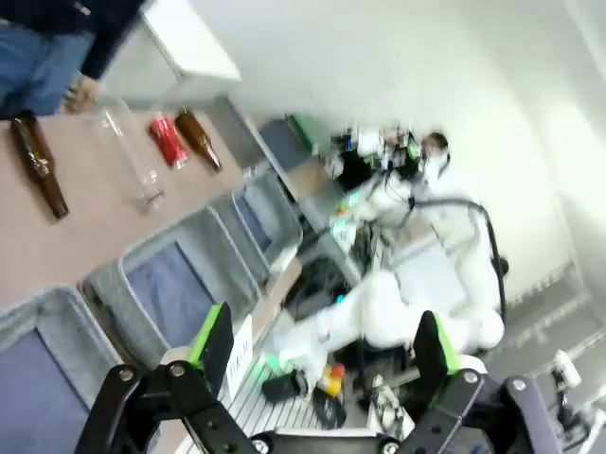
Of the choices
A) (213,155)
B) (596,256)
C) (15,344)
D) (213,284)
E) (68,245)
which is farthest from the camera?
(596,256)

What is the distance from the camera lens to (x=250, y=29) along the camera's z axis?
227.7 centimetres

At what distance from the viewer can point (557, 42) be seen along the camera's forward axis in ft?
5.31

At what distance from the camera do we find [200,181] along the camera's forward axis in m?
0.85

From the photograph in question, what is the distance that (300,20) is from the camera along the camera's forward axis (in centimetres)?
228.8

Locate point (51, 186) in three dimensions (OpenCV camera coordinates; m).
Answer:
(-0.386, -0.070, 0.425)

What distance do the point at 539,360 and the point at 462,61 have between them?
219.0cm

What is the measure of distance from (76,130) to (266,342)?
2.457ft

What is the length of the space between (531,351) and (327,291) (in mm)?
1531

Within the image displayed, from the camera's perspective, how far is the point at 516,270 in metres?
2.58

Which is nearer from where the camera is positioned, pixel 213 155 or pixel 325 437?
pixel 325 437

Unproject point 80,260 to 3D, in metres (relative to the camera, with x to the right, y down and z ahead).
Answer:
(-0.346, 0.044, 0.453)

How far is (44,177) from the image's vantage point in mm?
418

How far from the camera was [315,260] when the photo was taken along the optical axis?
6.587 ft

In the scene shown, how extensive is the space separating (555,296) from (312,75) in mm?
2610

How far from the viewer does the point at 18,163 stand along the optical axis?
0.41 metres
